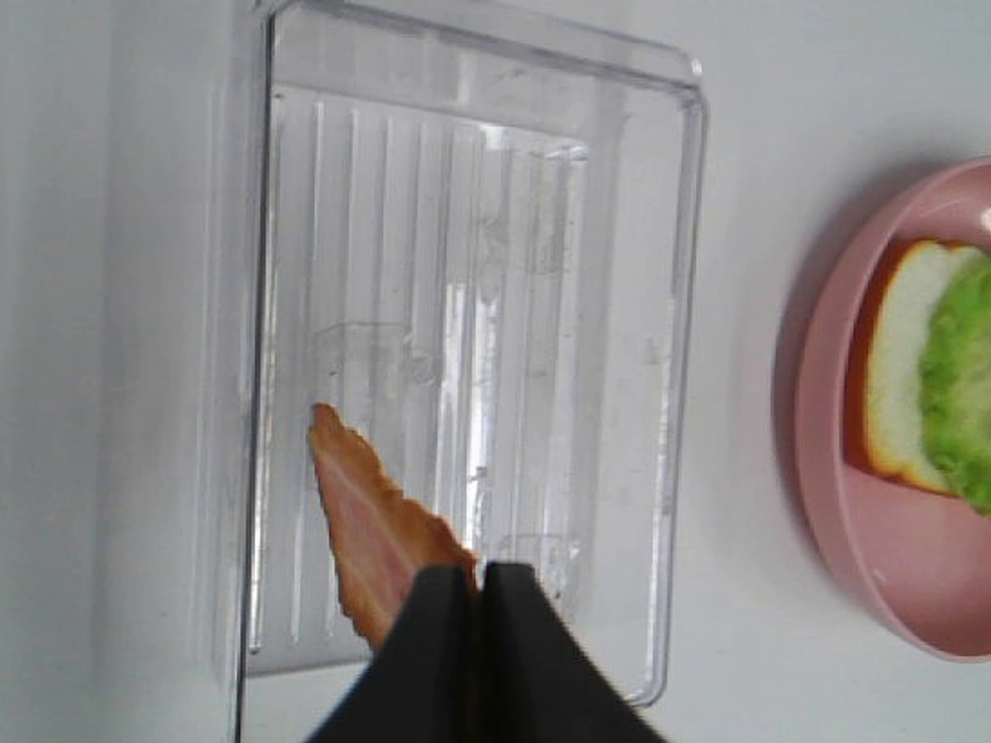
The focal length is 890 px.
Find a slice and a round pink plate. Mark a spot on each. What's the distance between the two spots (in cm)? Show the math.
Slice: pixel (892, 398), depth ≈ 35.0 cm
Round pink plate: pixel (955, 579), depth ≈ 40.7 cm
Offset in the image plane ≈ 9.9 cm
Depth offset = 40.7 - 35.0 = 5.7 cm
Straight-line distance = sqrt(offset in the image plane^2 + depth offset^2) = sqrt(9.9^2 + 5.7^2) = 11.4 cm
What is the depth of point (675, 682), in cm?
34.4
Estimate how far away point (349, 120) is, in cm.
26.8
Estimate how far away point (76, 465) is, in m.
0.240
